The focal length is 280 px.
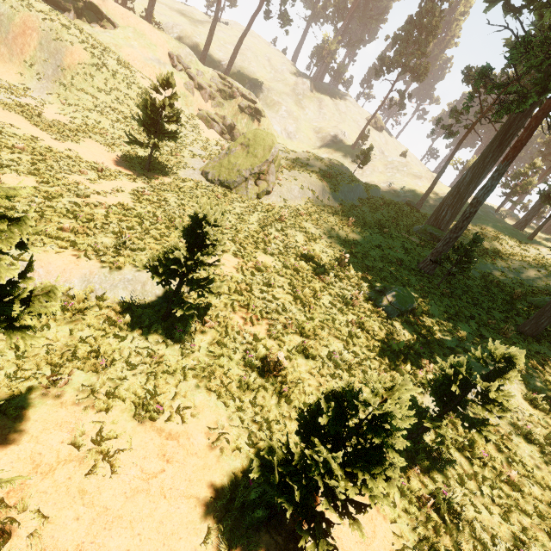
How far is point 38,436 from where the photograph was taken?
4656 mm

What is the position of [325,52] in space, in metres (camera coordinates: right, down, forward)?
(11.71, -51.95, 64.06)

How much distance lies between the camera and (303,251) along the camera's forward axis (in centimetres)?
1480

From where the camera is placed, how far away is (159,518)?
4.35 meters

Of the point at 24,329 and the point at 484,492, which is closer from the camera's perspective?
the point at 24,329

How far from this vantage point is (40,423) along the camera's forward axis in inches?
190

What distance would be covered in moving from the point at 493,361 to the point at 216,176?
60.4 feet

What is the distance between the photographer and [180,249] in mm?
6398

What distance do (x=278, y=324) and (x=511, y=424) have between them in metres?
7.73

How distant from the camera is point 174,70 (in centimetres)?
3622

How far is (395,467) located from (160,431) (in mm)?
4286

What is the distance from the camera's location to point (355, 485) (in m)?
3.53

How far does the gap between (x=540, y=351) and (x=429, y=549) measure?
11.2 m

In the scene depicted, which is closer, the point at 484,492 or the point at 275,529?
the point at 275,529

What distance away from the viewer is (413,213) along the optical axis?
99.6 ft

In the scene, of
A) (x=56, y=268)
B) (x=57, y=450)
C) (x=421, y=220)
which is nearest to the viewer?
(x=57, y=450)

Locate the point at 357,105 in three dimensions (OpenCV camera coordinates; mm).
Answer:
(22010, -45518, 73750)

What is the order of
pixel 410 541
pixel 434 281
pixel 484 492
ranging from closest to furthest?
1. pixel 410 541
2. pixel 484 492
3. pixel 434 281

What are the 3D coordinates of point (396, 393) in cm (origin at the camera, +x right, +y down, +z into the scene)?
(152, 148, 347)

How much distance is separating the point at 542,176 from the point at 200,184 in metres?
70.4

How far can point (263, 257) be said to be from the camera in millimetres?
12508

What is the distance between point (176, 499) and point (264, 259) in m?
9.02

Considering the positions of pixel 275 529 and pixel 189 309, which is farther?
pixel 189 309
